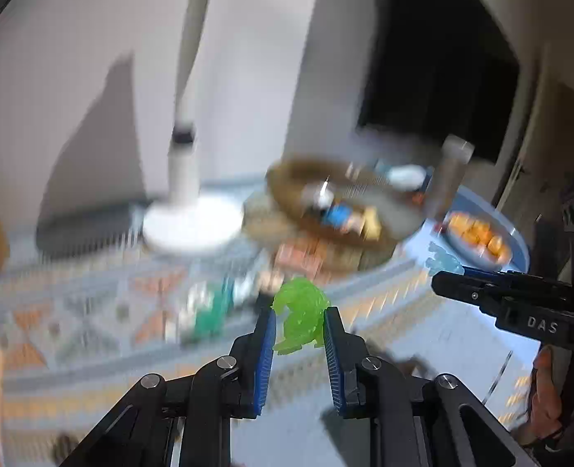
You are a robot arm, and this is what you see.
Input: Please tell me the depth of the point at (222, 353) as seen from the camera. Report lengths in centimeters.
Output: 21.6 cm
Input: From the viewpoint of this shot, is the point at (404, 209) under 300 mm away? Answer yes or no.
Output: no
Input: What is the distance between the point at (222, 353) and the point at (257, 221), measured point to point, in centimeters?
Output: 23.2 cm
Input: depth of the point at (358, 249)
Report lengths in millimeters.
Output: 335 mm
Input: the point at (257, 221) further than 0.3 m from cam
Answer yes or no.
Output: yes
